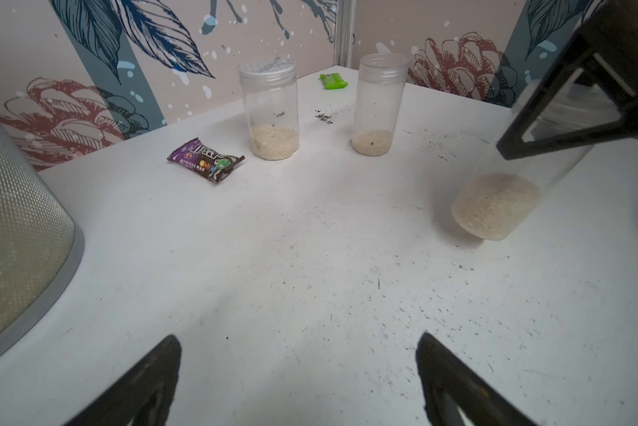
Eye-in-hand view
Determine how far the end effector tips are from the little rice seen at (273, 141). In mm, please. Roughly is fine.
312mm
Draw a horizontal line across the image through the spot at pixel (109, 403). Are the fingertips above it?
yes
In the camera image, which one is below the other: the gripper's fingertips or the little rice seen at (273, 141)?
the gripper's fingertips
